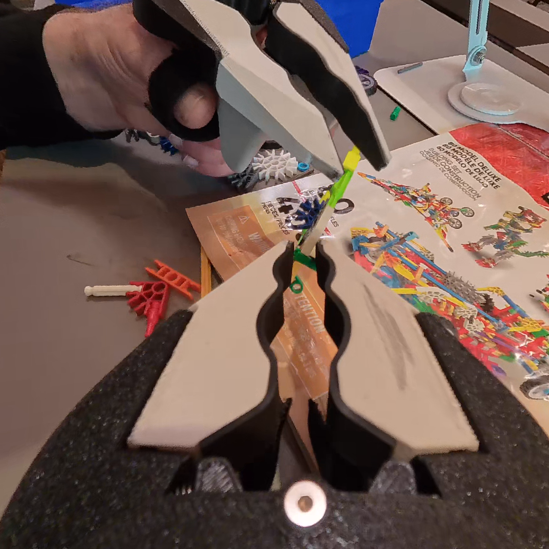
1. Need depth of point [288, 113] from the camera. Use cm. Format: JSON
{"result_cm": 13.8}
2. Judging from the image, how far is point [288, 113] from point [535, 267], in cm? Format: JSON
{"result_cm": 19.6}
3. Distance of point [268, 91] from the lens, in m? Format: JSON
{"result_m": 0.138}
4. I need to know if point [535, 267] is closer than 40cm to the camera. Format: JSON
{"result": true}
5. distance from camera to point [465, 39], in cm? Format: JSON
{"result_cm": 46.7}
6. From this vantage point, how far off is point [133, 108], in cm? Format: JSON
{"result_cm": 23.8}
